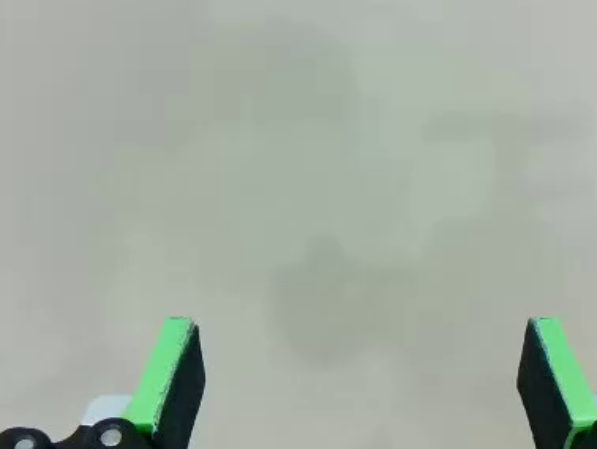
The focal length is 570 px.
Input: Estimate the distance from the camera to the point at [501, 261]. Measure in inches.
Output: approx. 10.7 inches
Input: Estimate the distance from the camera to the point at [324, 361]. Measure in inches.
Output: approx. 10.3 inches
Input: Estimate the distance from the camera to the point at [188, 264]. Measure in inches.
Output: approx. 10.1 inches
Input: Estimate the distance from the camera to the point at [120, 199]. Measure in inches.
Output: approx. 10.1 inches
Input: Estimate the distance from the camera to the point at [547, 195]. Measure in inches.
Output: approx. 10.9 inches
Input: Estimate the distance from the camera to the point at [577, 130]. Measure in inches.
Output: approx. 11.0 inches
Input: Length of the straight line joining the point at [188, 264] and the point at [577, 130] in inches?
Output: approx. 8.3 inches
